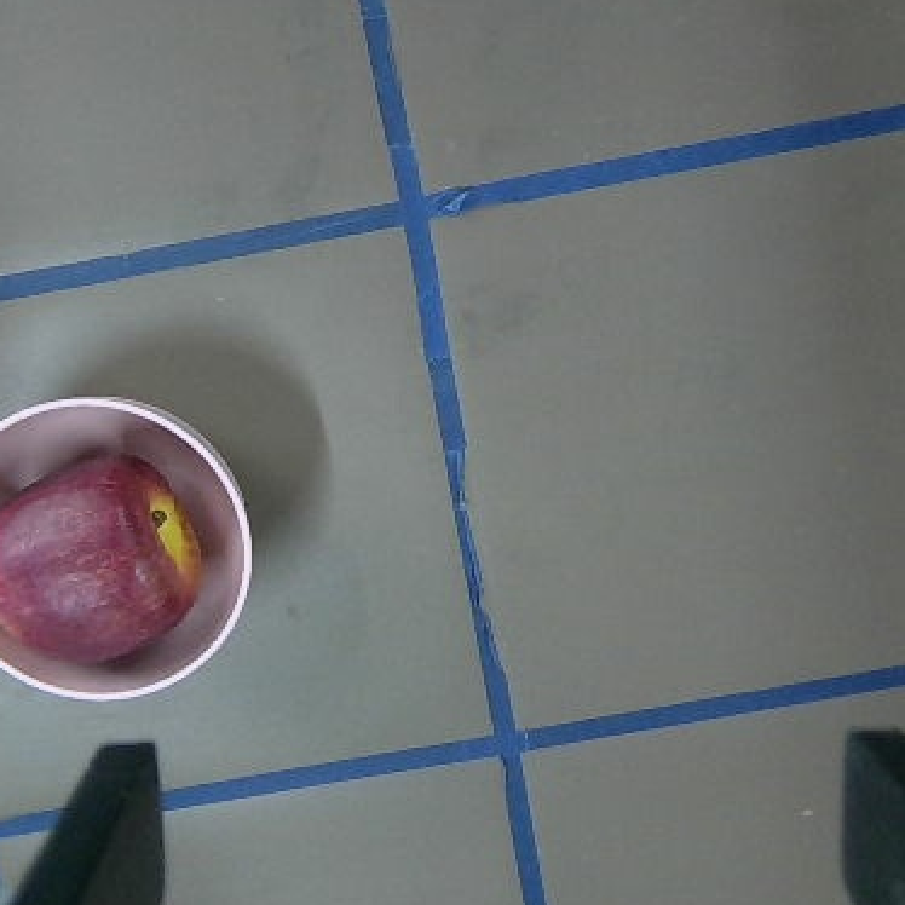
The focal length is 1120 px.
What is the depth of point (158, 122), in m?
0.446
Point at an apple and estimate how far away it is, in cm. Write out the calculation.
Location: (81, 555)
Edges: (46, 476), (134, 652)
Apparent size = √((134 - 46)² + (652 - 476)²) = 197 px
Real size ≈ 7.6 cm
Distance from the camera = focal length × real size / apparent size = 1120 × 7.6 / 197 = 43.2 cm
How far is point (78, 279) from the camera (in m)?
0.459
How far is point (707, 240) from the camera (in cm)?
45.4
